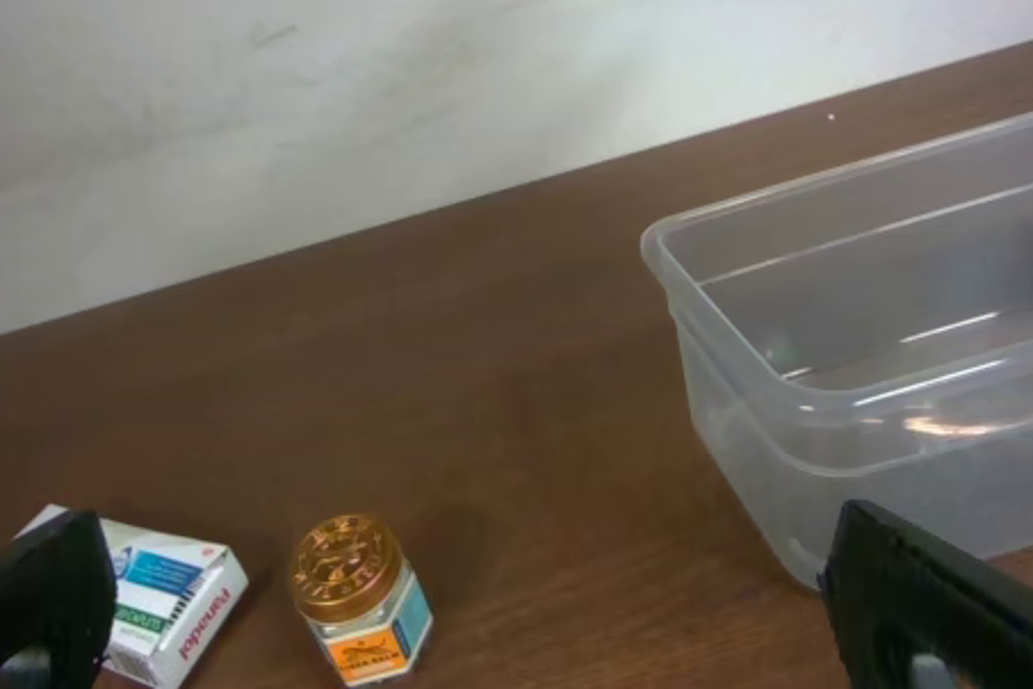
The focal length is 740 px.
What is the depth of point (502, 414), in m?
0.389
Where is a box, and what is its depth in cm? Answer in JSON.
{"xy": [179, 573], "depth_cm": 30.1}
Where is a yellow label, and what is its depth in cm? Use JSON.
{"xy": [365, 655], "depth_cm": 26.1}
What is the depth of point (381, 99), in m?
0.585
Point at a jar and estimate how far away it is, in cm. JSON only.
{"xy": [354, 580], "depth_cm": 25.3}
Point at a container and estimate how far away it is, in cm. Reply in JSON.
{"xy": [938, 336], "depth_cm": 35.4}
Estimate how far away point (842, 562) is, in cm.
9.2
